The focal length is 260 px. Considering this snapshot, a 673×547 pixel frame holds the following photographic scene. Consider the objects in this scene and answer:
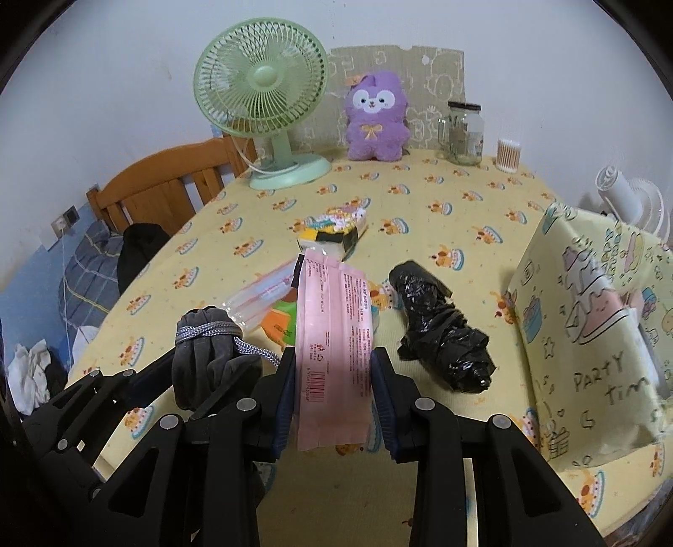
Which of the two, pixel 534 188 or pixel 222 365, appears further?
pixel 534 188

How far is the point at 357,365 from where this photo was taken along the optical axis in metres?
0.11

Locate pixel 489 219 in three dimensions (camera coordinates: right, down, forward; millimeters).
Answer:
(205, -92, 290)

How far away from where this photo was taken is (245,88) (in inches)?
10.93

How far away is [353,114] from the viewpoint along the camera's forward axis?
18.15 inches

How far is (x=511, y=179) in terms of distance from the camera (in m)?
0.40

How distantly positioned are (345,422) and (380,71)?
25.82 inches

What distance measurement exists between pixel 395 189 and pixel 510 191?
0.697ft

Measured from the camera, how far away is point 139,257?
24.42 inches

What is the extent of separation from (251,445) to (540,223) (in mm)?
203

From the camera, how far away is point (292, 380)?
0.322 feet

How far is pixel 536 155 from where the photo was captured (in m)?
0.46

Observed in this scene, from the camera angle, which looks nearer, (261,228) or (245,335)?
(245,335)

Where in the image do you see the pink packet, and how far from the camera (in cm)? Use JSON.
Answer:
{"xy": [332, 336], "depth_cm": 11.3}

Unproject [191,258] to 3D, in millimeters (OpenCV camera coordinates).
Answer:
(-195, -43, 313)

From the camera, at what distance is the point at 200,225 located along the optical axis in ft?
1.25

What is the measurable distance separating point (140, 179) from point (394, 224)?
924 millimetres

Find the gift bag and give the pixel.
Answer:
[589, 319]

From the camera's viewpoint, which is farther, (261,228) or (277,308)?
(261,228)
